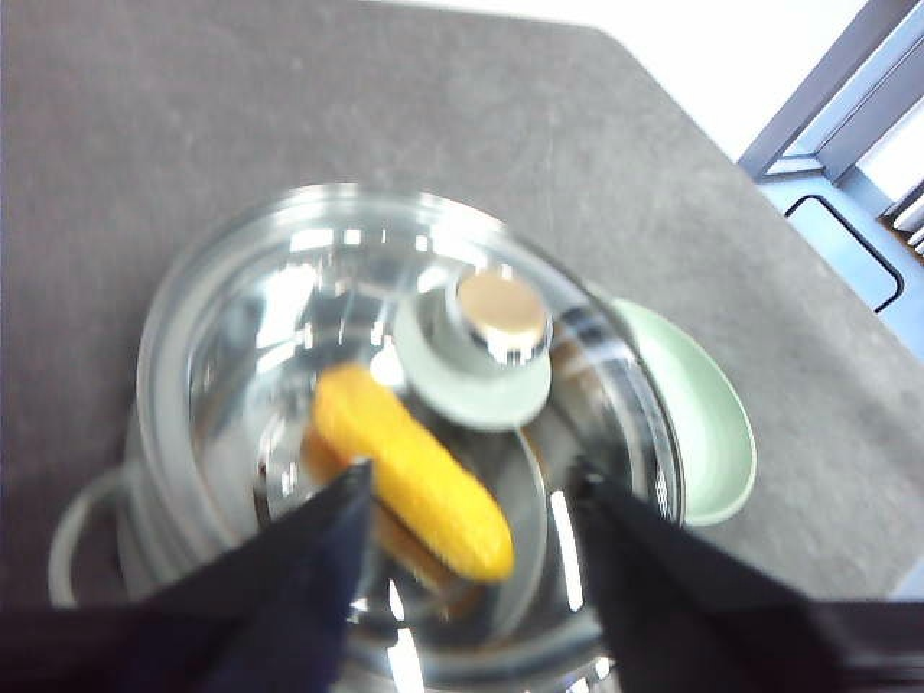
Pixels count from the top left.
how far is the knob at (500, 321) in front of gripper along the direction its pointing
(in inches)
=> Around 4.7in.
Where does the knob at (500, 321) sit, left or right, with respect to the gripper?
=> Right.
